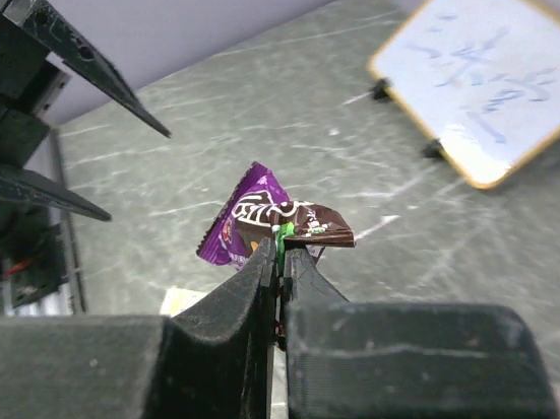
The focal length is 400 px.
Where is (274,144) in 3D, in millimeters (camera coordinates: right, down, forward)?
(-8, -105, 646)

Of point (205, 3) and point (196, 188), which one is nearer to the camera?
point (196, 188)

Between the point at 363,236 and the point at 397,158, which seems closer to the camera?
the point at 363,236

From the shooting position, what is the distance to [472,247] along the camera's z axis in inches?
19.29

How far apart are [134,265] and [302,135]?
321 millimetres

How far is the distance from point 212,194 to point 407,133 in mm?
313

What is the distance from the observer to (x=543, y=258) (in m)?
0.465

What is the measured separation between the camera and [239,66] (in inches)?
30.24

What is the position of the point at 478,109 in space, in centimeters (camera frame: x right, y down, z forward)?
(26.8, -13.6, 52.2)

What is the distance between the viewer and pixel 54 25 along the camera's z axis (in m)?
0.236

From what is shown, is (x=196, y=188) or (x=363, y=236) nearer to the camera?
(x=363, y=236)

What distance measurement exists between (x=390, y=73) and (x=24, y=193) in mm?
536

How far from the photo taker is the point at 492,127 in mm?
506

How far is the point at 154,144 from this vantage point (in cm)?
70.1

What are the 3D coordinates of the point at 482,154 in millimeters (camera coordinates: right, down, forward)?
(266, -72, 508)

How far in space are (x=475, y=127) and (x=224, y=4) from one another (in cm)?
53.4

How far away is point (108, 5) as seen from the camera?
690 millimetres

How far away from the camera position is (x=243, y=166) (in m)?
0.634

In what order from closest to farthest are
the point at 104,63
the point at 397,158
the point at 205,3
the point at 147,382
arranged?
the point at 147,382
the point at 104,63
the point at 397,158
the point at 205,3

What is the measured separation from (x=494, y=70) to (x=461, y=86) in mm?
45

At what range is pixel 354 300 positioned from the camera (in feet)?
1.600

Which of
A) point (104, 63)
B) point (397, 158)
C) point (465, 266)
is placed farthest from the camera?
point (397, 158)
